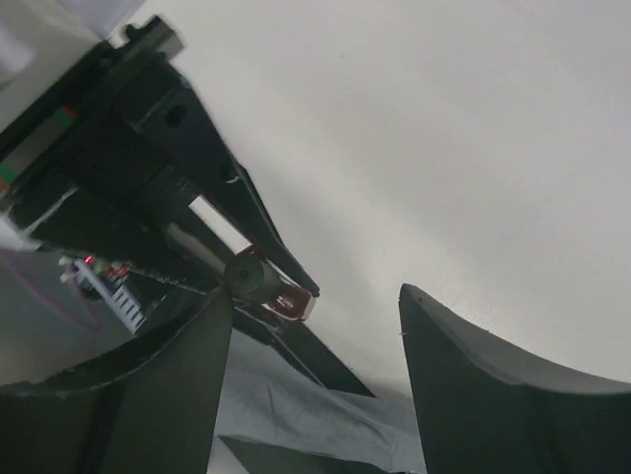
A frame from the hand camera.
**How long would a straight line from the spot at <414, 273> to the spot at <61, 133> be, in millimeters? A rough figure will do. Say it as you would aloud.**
three hundred ninety-seven millimetres

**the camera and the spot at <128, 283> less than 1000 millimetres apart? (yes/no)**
yes

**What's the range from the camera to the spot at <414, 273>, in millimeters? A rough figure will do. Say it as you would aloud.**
four hundred sixty-seven millimetres

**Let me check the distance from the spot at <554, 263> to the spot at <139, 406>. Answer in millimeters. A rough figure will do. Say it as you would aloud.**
four hundred sixty-four millimetres

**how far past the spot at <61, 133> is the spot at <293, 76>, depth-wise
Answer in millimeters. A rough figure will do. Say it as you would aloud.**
four hundred ten millimetres

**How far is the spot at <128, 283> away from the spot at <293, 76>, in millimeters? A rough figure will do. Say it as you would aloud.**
three hundred thirty-nine millimetres

